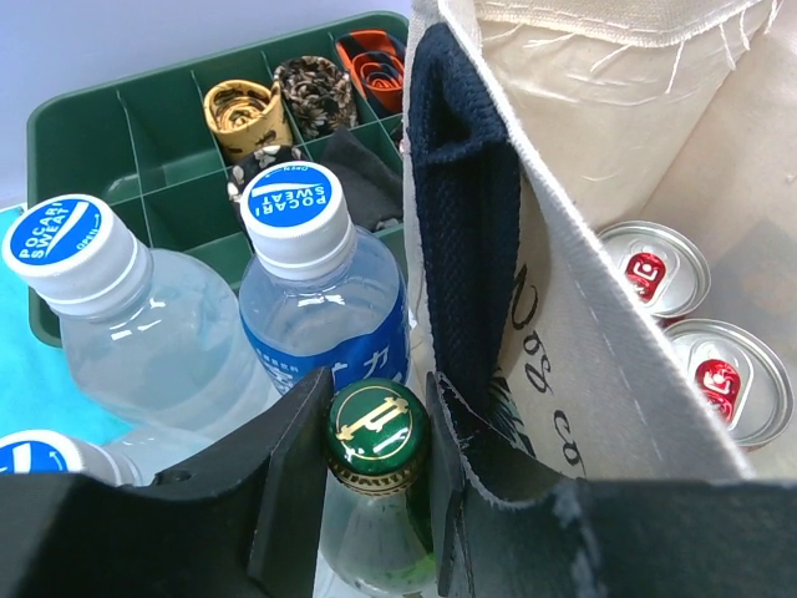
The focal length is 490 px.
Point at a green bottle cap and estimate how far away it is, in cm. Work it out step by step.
Position in the image: (377, 426)
Edges: (377, 379), (377, 493)
Span in the image = 493 − 379 = 114 px
True span ≈ 2.8 cm
Distance from the camera = focal length × true span / span in the image = 490 × 2.8 / 114 = 12.0 cm
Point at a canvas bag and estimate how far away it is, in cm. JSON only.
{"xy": [568, 74], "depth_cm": 14.8}
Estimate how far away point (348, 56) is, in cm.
39.7
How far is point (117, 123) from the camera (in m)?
0.39
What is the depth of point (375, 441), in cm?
11.6
